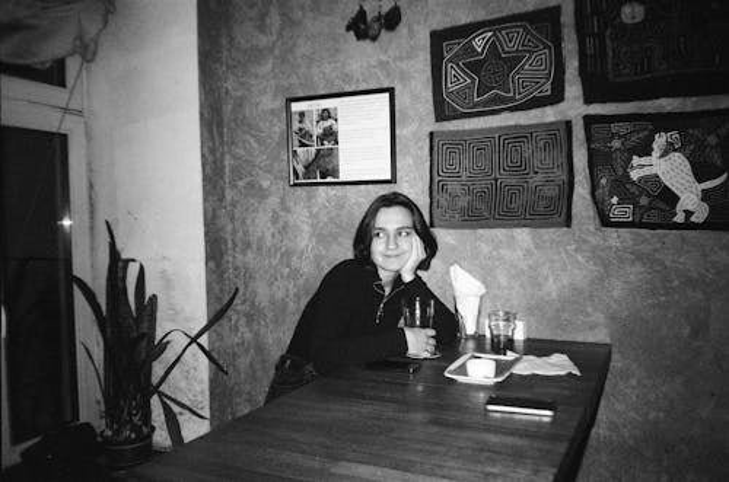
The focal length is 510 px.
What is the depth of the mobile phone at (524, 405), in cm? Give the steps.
Edge pixels: (485, 403), (556, 409)
Real size parallel to the image plane ≈ 19.2 cm
Apparent size = √((556 − 485)² + (409 − 403)²) = 71 px
Distance = focal length × real size / apparent size = 510 × 19.2 / 71 = 137.9 cm
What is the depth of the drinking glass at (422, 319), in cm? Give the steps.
Edge pixels: (416, 294), (422, 358)
Real size parallel to the image plane ≈ 26.4 cm
Apparent size = √((422 − 416)² + (358 − 294)²) = 64 px
Distance = focal length × real size / apparent size = 510 × 26.4 / 64 = 210.4 cm
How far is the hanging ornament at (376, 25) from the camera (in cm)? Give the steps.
Edge pixels: (376, 12), (376, 41)
Real size parallel to the image plane ≈ 15.4 cm
Apparent size = 41 − 12 = 29 px
Distance = focal length × real size / apparent size = 510 × 15.4 / 29 = 270.8 cm
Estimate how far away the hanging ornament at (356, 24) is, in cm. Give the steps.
Edge pixels: (360, 3), (360, 41)
Real size parallel to the image plane ≈ 20.7 cm
Apparent size = 41 − 3 = 38 px
Distance = focal length × real size / apparent size = 510 × 20.7 / 38 = 277.8 cm
